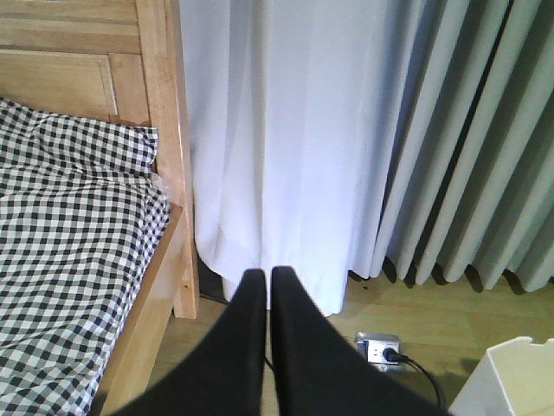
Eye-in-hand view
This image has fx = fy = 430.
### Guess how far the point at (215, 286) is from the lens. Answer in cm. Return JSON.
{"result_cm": 129.7}

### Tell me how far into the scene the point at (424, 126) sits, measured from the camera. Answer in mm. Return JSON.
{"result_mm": 1062}

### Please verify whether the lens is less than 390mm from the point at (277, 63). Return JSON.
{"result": false}

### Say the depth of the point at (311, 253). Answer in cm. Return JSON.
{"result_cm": 111.0}

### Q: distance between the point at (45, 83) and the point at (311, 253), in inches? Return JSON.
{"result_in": 28.2}

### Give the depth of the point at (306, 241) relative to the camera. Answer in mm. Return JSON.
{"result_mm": 1095}

